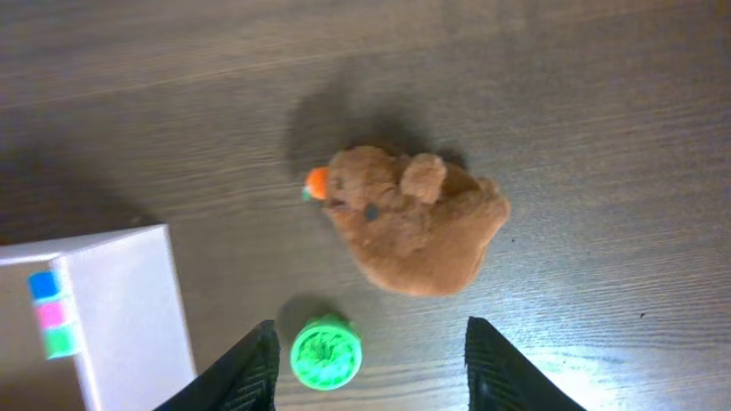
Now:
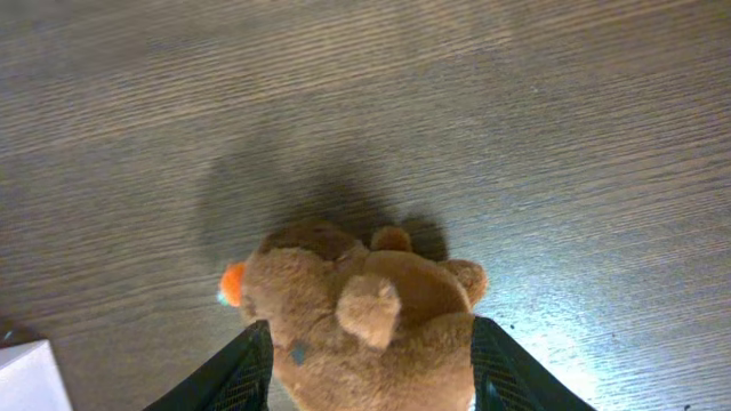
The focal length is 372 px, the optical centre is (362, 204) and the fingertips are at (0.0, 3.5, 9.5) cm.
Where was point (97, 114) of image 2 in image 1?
[222, 58]
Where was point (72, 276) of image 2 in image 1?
[188, 178]
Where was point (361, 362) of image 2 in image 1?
[416, 214]
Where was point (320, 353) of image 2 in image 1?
[387, 212]
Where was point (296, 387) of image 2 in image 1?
[365, 243]
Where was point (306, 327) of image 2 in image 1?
[378, 195]
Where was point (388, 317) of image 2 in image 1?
[438, 178]
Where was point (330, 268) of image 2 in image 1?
[395, 161]
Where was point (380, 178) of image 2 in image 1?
[423, 120]
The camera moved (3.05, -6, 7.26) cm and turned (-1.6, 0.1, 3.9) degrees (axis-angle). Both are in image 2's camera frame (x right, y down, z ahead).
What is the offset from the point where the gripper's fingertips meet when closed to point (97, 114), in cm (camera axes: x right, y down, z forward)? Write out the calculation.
Same point in image 1: (222, 58)
Lens distortion: small
With the camera's turn undone = (222, 58) rotated by (1.6, -0.1, -3.9) degrees = (210, 56)
Parallax in x = 210 - 97 = 113 px
Pixels from centre = 210 - 362 = -152 px
Depth = (focal length * move right - pixels from centre * move ahead) / parallax = (372 * 3.05 - (-152) * 7.26) / 113 = (1134.6 - (-1103.52)) / 113 = 2238.12 / 113 = 19.8 cm
Right of the camera: about -14.3 cm
Down from the camera: about -4.8 cm
Offset = (right, down, depth) - fingertips = (-14.3, -4.8, 19.8) - (0.0, 3.5, 9.5) = (-14.3, -8.3, 10.3) cm
If I closed now, would that point be between the fingertips? no
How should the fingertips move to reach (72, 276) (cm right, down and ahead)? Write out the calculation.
Same point in image 1: (188, 178)
Lens distortion: small
With the camera's turn undone = (188, 178) rotated by (1.6, -0.1, -3.9) degrees = (185, 179)
Parallax in x = 185 - 72 = 113 px
Pixels from centre = 185 - 362 = -177 px
Depth = (focal length * move right - pixels from centre * move ahead) / parallax = (372 * 3.05 - (-177) * 7.26) / 113 = (1134.6 - (-1285.02)) / 113 = 2419.62 / 113 = 21.4 cm
Right of the camera: about -16.9 cm
Down from the camera: about 4.2 cm
Offset = (right, down, depth) - fingertips = (-16.9, 4.2, 21.4) - (0.0, 3.5, 9.5) = (-16.9, 0.7, 11.9) cm
If I closed now, would that point be between the fingertips? no
